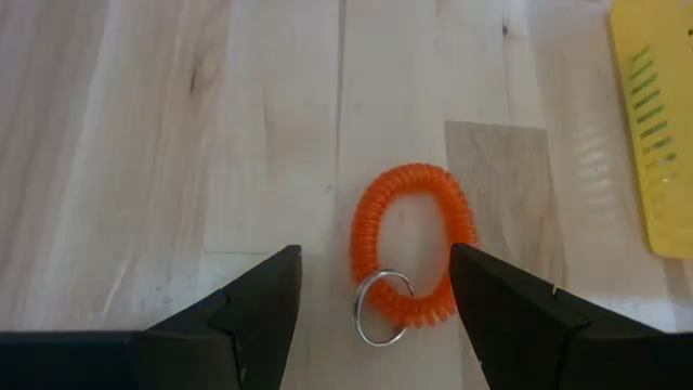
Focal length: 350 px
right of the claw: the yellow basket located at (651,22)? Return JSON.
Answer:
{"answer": true}
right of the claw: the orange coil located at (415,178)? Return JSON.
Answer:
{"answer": true}
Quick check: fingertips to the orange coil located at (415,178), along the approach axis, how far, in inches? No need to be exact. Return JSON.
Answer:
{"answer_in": 1}
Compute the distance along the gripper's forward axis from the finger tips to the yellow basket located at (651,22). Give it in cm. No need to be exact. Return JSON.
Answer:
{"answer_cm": 6}
